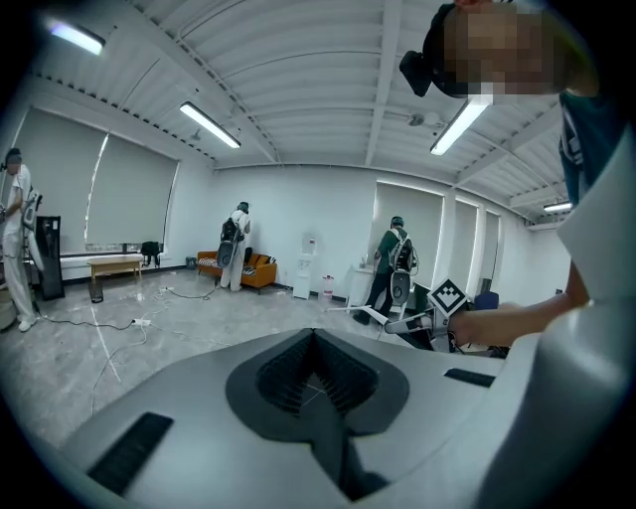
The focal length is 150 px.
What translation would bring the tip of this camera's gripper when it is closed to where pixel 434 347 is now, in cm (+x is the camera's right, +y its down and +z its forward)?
(23.9, 14.6, 12.8)

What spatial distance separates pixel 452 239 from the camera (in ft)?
8.986

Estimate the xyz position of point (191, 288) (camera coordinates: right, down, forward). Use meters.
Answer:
(-2.376, 0.661, 2.274)

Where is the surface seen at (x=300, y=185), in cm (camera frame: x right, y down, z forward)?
(-39.6, -155.2, 320.8)

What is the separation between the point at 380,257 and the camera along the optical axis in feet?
7.030

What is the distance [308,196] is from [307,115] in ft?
5.315

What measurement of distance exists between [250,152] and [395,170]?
3.283 metres

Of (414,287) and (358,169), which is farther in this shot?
(358,169)

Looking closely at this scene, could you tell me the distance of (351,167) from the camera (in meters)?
3.007

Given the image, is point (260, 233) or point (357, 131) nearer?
point (357, 131)

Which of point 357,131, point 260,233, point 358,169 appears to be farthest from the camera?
point 260,233

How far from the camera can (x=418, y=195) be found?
2.867m

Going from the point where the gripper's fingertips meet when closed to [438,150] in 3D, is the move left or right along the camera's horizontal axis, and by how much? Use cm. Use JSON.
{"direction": "right", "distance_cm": 171.0}

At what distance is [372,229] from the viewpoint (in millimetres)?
3057

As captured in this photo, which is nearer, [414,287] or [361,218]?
[414,287]

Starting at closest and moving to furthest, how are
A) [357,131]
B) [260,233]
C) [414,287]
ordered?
[357,131]
[414,287]
[260,233]

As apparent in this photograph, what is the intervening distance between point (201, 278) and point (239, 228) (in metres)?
1.687

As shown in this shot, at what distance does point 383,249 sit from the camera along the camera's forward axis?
207.5 centimetres

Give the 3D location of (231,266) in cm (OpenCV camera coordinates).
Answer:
(-167.8, 25.7, 264.4)

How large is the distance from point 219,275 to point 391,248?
11.647 feet

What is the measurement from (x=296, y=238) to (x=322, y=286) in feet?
3.946

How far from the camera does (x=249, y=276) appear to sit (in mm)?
2698

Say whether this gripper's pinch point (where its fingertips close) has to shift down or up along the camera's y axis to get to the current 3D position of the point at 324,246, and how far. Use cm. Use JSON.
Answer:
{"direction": "up", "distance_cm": 21.6}

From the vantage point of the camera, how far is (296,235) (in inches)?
129.06

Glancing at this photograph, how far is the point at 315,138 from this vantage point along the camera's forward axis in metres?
2.377

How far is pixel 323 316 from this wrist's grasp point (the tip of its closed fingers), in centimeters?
242.2

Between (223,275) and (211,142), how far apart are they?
302.9 cm
